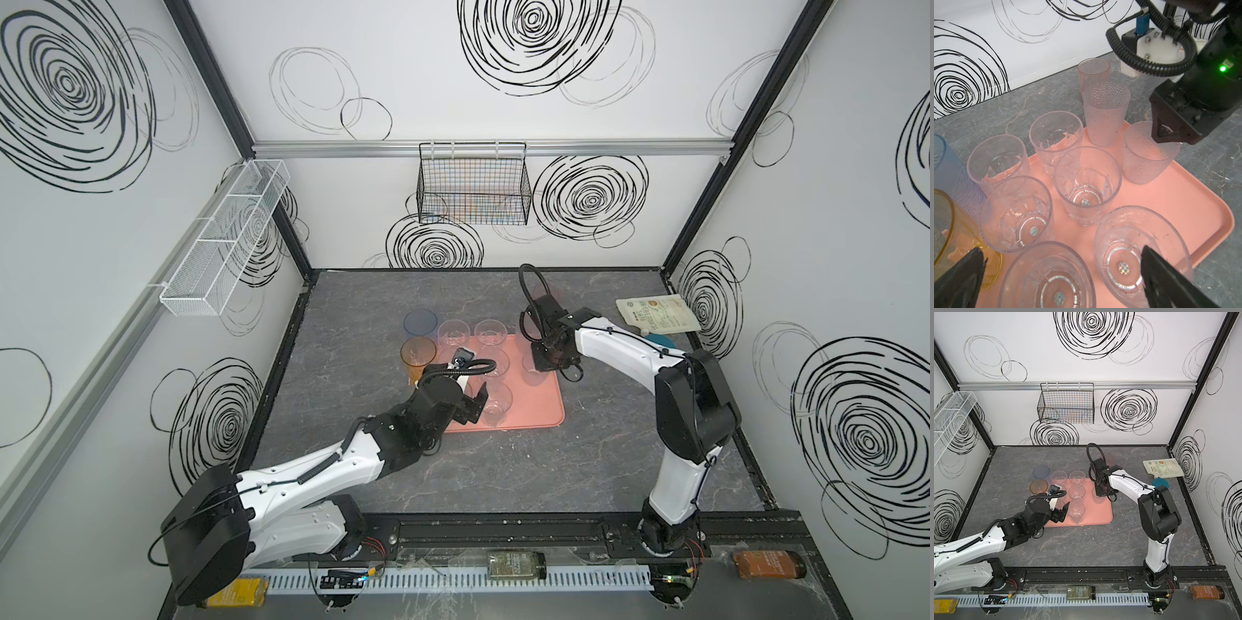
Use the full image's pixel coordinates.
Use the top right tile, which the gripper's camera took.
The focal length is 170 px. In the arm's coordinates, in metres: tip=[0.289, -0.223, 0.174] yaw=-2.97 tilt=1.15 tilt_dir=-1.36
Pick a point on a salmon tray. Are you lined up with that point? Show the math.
Salmon tray: pixel (1191, 213)
Where the gripper would land if it went straight down: (1072, 286)
Offset right in the picture ≈ 0.182 m
Offset up in the picture ≈ 0.079 m
Picture right, in the arm's axes = (cos(yaw), sin(yaw)) = (cos(-2.97), sin(-2.97)) = (-0.985, -0.171)
Picture up, in the arm's axes = (-sin(yaw), cos(yaw)) = (0.171, -0.985)
Move = offset right · picture right + offset up · picture up = 0.182 · (-0.985, -0.171) + 0.079 · (0.171, -0.985) = (-0.166, -0.109) m
Target = tip + move = (0.289, -0.223) + (-0.166, -0.109) = (0.123, -0.332) m
Length of the move = √((-0.166)² + (-0.109)²) = 0.199 m
Lined up (within 0.02 m)? 0.199 ≥ 0.02, so no
